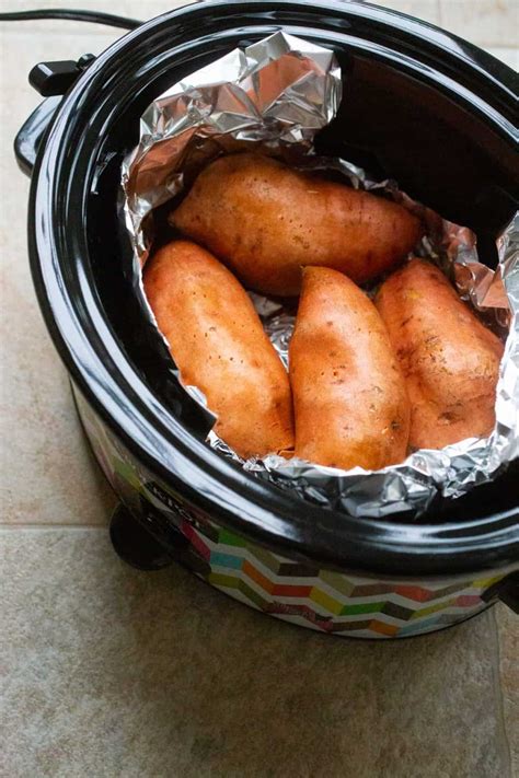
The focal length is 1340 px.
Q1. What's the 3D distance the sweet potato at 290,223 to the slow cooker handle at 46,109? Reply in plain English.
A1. The vector from the sweet potato at 290,223 to the slow cooker handle at 46,109 has a length of 16.6 cm.

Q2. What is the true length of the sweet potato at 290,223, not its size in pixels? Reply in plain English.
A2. From one end to the other, the sweet potato at 290,223 is roughly 15.1 cm.

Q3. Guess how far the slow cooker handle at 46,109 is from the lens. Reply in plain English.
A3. Judging by eye, the slow cooker handle at 46,109 is 81.7 cm from the camera.

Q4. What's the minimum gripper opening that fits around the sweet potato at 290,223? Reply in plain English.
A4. The sweet potato at 290,223 is approximately 7.8 cm in width.

